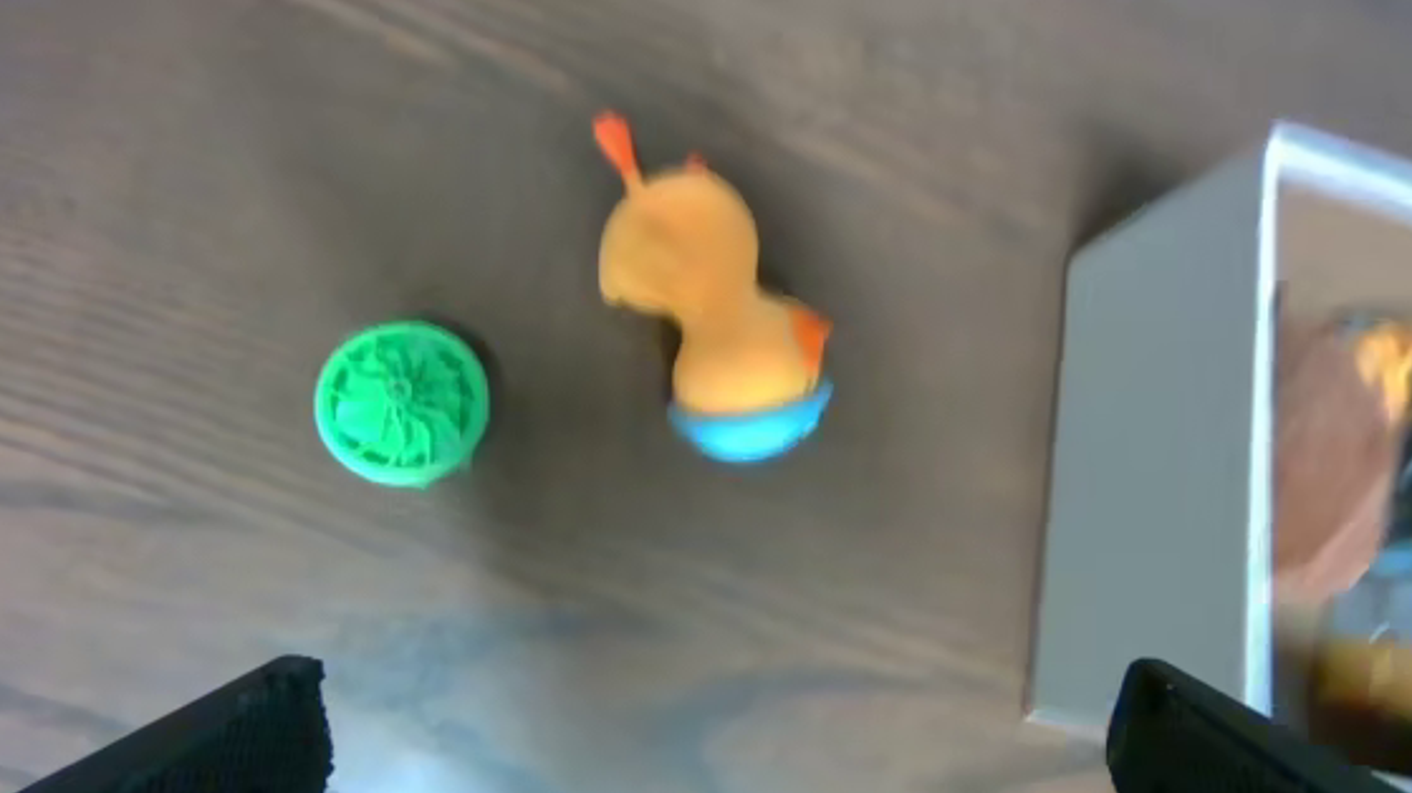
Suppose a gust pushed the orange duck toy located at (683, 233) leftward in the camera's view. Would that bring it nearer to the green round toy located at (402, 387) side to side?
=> Yes
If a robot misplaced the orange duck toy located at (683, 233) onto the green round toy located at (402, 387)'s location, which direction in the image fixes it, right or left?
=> Right
